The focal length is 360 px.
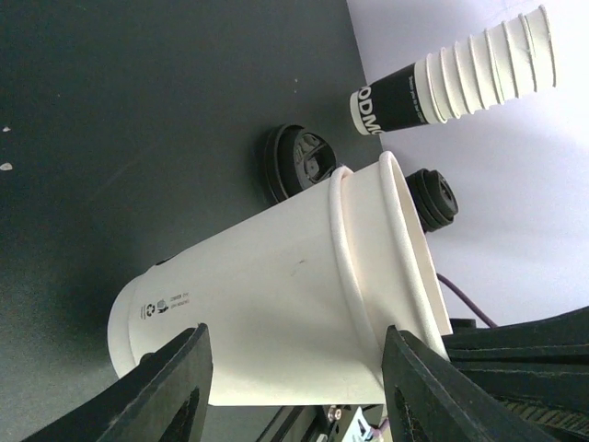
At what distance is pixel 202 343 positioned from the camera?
0.088 metres

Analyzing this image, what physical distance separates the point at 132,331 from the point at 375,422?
0.372m

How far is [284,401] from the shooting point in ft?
0.410

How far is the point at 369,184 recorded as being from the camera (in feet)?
0.359

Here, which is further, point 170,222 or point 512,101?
point 512,101

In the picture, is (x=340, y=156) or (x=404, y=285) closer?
(x=404, y=285)

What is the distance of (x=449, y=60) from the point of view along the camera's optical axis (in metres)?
0.409

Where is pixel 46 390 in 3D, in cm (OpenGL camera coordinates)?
(-11.3, -7.5, -16.1)

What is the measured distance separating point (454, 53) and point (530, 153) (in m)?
0.214

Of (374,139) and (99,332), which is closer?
(99,332)

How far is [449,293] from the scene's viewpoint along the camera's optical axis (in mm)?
666

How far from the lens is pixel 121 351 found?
0.471 feet

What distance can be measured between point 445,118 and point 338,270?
0.413m

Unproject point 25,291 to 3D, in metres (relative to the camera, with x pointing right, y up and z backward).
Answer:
(-0.121, -0.030, -0.160)

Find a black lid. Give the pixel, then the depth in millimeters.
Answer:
[294, 160], 301 millimeters

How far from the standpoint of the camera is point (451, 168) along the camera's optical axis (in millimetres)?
576

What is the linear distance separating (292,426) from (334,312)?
0.244 metres

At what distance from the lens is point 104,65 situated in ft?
0.670
